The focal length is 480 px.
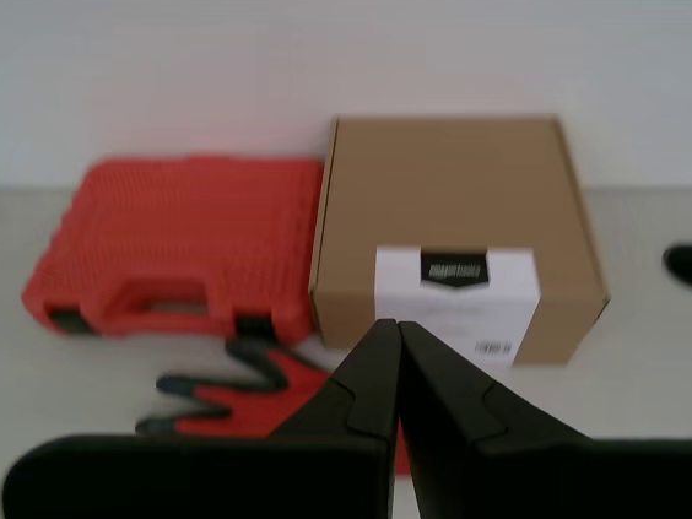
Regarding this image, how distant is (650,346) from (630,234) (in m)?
0.130

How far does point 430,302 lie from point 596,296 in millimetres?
121

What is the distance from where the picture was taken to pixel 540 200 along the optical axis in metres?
0.392

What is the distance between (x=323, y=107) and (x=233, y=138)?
10.6 centimetres

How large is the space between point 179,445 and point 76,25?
47.3 cm

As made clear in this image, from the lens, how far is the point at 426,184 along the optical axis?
1.337 feet

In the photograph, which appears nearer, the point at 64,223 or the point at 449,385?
the point at 449,385

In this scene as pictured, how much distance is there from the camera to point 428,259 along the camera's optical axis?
0.365 metres

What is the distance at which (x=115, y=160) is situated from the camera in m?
0.527

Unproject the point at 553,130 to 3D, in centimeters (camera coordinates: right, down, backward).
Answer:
(19.6, -12.1, -43.9)

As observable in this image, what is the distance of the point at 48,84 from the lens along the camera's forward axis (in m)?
0.452

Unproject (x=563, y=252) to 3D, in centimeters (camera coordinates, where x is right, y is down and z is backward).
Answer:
(16.8, -0.6, -36.2)

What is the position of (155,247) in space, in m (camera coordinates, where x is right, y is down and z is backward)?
(-0.180, -0.012, -0.450)

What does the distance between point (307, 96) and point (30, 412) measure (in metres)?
0.385

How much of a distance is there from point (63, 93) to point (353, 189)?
0.998 feet

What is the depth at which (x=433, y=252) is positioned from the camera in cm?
36.9

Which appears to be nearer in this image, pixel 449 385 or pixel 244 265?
pixel 449 385

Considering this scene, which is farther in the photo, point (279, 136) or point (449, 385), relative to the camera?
point (279, 136)

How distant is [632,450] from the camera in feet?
0.112

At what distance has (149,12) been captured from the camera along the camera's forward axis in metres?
0.387

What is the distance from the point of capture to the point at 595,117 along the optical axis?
0.461 metres
